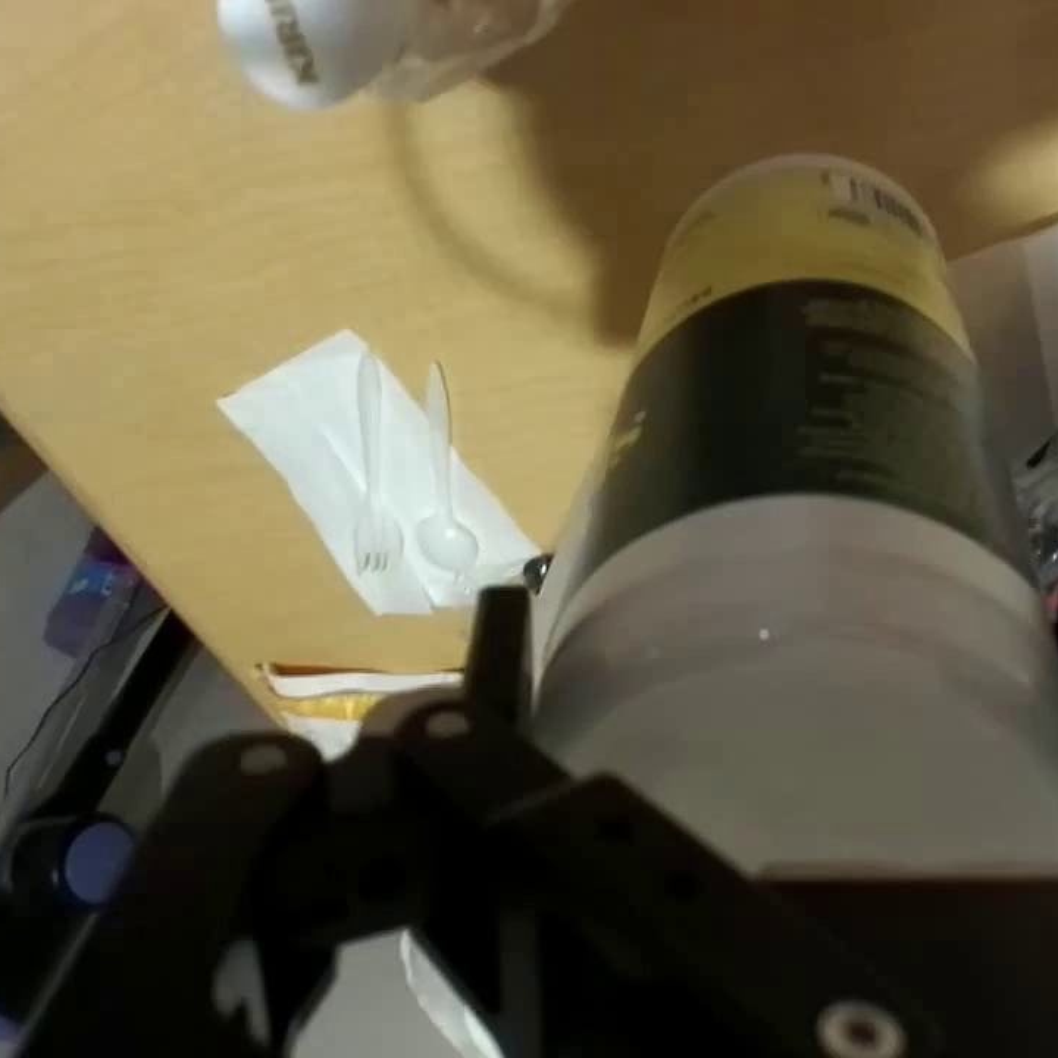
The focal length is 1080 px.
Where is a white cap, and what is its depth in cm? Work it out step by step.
Location: (316, 46)
Endpoints: (235, 54), (398, 54)
Size in the image = 398 − 235 = 163 px
True size ≈ 3.0 cm
Distance from the camera = focal length × true size ÷ size in the image = 1080 × 3.0 ÷ 163 = 19.9 cm
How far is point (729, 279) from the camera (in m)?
0.209
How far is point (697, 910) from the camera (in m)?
0.083
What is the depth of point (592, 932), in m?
0.085
